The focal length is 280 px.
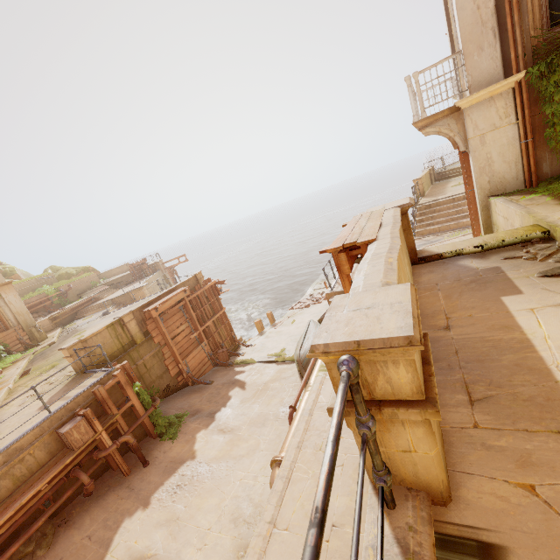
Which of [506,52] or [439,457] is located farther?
[506,52]

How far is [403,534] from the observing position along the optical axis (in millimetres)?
1450

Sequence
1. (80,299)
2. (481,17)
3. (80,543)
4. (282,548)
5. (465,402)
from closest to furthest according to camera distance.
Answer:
1. (465,402)
2. (282,548)
3. (481,17)
4. (80,543)
5. (80,299)

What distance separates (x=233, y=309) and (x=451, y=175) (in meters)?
27.0

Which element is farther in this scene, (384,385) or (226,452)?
(226,452)

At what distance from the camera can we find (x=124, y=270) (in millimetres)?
39156

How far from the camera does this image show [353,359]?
4.33 ft

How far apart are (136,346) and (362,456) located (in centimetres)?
1340

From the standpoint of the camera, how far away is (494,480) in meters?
1.64

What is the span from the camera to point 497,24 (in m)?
6.02

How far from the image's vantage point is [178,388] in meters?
13.7

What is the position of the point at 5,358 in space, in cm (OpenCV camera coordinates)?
(-1639, 468, 1673)

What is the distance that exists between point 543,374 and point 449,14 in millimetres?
11001

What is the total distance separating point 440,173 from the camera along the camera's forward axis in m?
22.8

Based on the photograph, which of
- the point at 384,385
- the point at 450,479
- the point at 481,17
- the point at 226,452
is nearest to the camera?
the point at 384,385

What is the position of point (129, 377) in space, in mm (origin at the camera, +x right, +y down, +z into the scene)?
(-5527, 3593, 10312)

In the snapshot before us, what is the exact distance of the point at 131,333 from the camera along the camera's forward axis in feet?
41.1

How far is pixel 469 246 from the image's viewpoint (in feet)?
15.7

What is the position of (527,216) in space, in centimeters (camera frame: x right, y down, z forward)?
(446, -114, 505)

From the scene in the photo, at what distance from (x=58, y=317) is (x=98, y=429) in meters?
20.2

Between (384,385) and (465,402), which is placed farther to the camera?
(465,402)

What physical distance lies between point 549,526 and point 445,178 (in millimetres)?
25057

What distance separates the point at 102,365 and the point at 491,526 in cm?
1306
